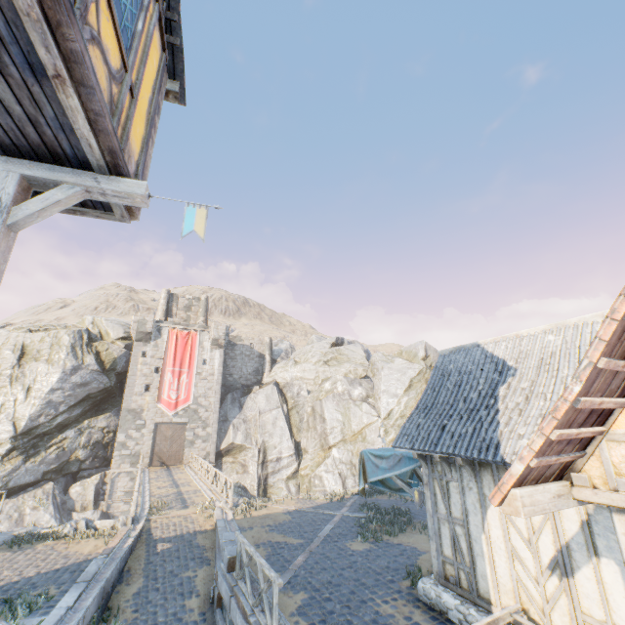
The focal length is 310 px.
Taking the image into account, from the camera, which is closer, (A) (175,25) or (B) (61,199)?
(B) (61,199)

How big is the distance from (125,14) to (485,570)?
36.1 feet

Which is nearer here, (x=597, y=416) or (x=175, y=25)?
(x=597, y=416)

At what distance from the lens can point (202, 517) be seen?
14.5 meters

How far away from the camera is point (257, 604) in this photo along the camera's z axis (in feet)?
22.7

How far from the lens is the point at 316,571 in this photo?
9094mm

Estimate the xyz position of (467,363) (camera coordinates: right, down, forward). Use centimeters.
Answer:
(471, 156, 950)

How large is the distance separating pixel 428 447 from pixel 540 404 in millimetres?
2726

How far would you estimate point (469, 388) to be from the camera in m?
8.66

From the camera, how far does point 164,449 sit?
30.5 meters

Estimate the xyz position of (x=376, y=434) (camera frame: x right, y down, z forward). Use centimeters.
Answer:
(593, 1126, 2895)

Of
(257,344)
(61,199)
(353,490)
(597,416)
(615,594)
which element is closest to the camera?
(597,416)

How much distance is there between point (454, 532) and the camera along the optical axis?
24.3 feet

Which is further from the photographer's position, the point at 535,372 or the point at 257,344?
the point at 257,344

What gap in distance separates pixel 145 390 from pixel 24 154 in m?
33.6

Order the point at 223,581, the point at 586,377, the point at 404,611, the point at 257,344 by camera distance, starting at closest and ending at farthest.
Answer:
the point at 586,377 < the point at 404,611 < the point at 223,581 < the point at 257,344

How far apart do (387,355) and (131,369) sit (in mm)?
27392

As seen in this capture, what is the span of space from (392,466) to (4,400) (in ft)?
109

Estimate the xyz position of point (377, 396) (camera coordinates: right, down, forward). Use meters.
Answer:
(6.63, 8.62, 31.89)

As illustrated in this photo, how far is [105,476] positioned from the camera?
29109 mm

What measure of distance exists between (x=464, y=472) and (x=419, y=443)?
119 centimetres

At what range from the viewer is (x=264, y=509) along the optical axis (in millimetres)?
15578

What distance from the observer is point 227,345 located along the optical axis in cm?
3900
